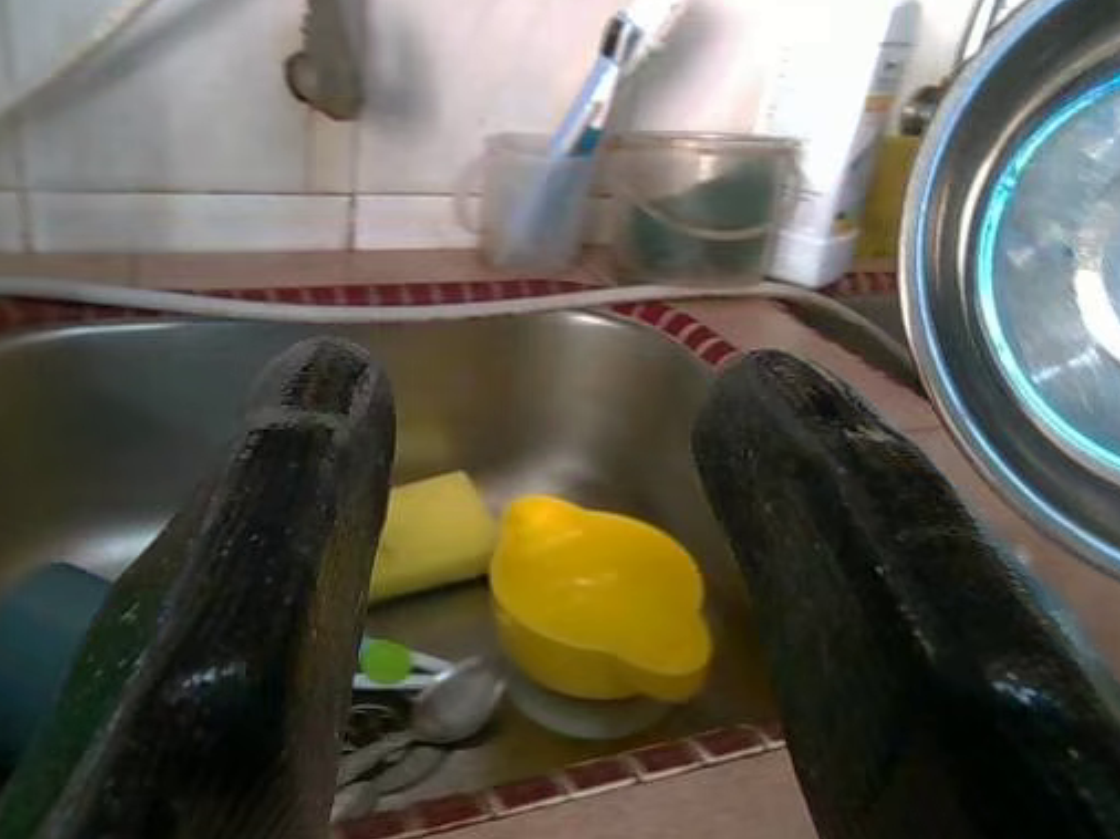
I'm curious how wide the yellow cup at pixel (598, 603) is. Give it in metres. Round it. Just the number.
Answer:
0.11
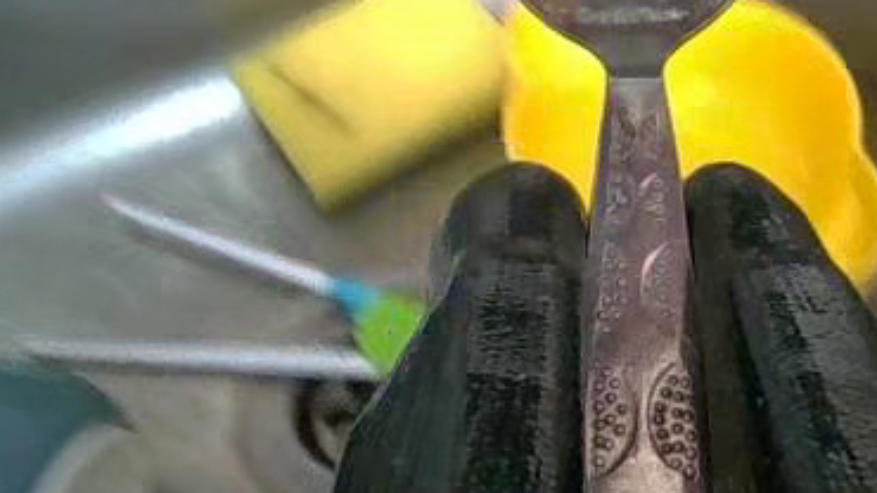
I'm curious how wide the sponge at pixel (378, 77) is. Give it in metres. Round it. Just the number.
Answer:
0.09
